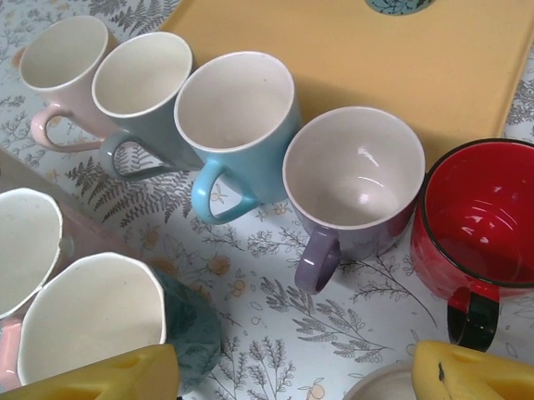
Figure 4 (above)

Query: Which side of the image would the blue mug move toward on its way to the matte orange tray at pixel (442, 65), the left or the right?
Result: Right.
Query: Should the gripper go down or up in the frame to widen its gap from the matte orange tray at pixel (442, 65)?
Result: Down.
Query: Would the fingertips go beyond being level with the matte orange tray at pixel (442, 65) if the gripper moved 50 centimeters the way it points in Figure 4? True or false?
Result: True.
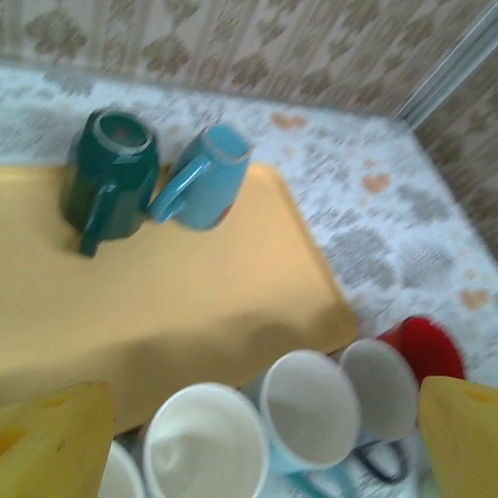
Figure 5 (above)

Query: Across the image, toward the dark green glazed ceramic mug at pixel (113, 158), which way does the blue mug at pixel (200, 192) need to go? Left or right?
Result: Left.
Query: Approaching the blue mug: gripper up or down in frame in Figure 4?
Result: Up.
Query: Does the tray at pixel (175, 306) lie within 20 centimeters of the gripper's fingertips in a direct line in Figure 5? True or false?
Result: False.
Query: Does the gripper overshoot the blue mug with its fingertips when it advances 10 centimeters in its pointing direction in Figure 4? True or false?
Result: False.
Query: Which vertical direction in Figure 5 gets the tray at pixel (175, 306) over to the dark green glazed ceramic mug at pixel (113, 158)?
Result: Up.
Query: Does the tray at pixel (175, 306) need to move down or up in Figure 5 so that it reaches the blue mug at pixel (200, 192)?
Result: Up.
